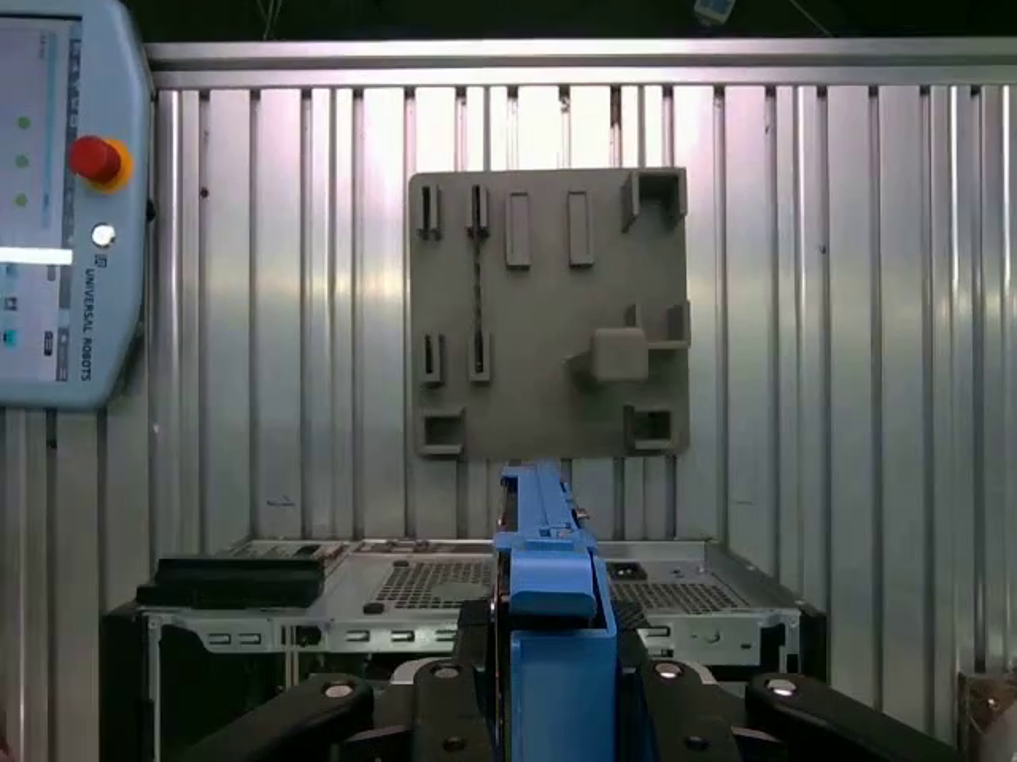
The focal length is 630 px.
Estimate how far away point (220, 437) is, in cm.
48.6
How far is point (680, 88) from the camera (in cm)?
48.6
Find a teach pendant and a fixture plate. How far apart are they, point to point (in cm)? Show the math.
Teach pendant: pixel (64, 208), depth ≈ 45.1 cm
Fixture plate: pixel (549, 310), depth ≈ 47.6 cm
Difference across the image ≈ 35.9 cm
Depth difference = 47.6 − 45.1 = 2.5 cm
Straight-line distance = √(difference across the image² + depth difference²) = √(35.9² + 2.5²) = 36.0 cm
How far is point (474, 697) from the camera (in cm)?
10.4
